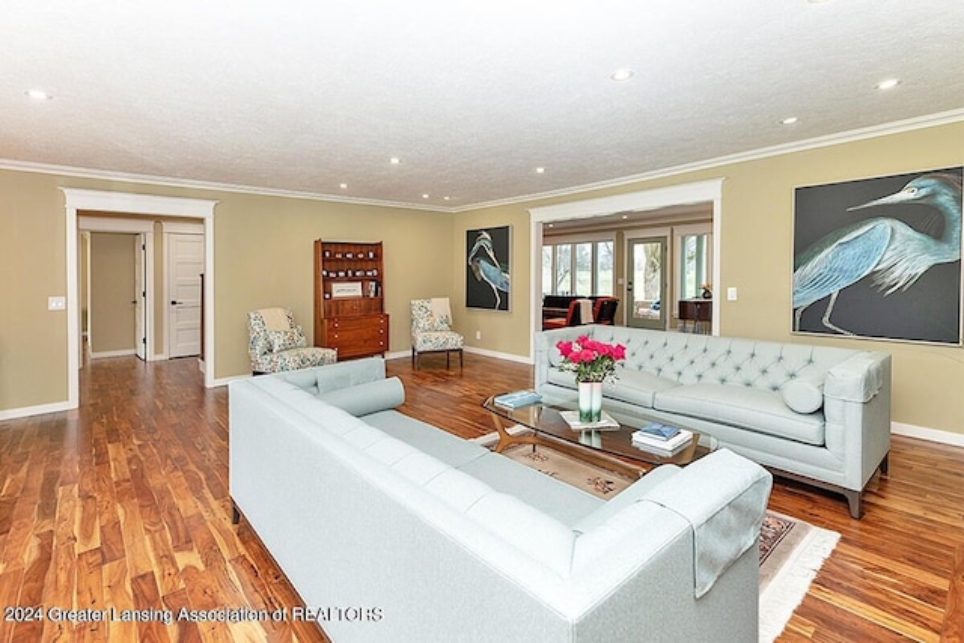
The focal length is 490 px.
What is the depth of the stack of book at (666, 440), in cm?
266.2
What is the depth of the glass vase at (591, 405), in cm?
303.3
